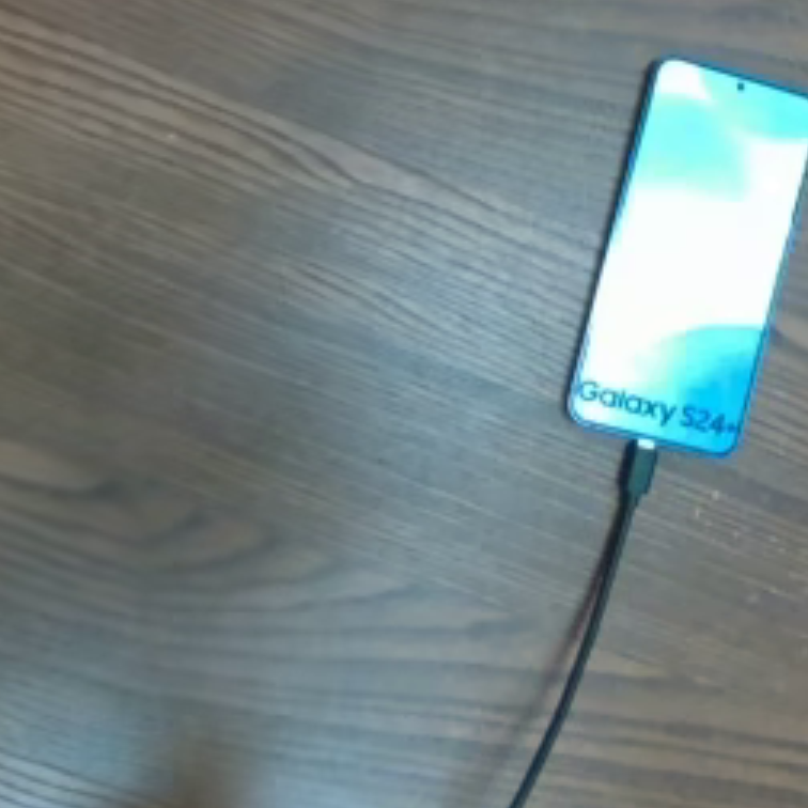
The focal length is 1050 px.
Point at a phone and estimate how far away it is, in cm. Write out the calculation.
Position in the image: (723, 129)
Edges: (648, 438), (740, 77)
Span in pixels = √((740 - 648)² + (438 - 77)²) = 373 px
Actual span ≈ 15.4 cm
Depth = focal length · actual span / span in pixels = 1050 · 15.4 / 373 = 43.4 cm
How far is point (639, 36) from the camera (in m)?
0.436
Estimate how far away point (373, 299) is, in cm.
43.0
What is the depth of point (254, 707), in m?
0.431
